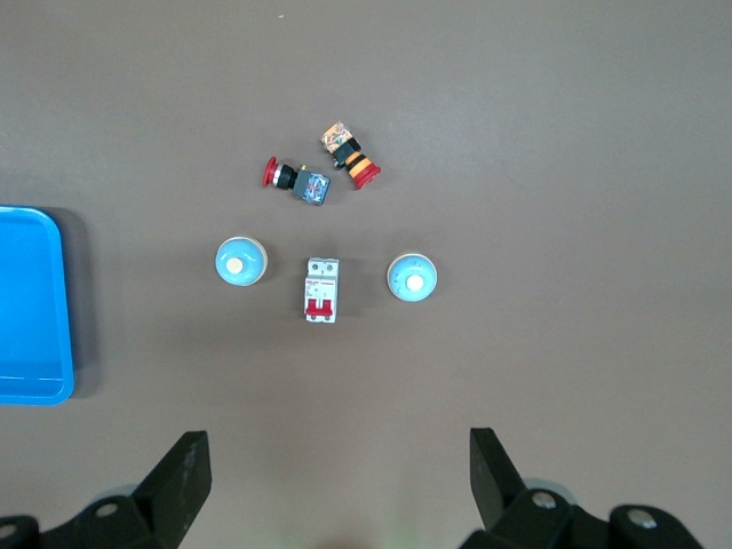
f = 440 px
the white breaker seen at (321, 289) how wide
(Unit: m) 0.039 metres
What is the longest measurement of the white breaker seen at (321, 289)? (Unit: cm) 7.8 centimetres
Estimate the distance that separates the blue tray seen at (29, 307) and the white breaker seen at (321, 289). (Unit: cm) 40.5 centimetres
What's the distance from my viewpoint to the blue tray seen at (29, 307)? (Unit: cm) 58.7 centimetres
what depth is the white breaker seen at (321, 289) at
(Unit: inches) 20.6 inches
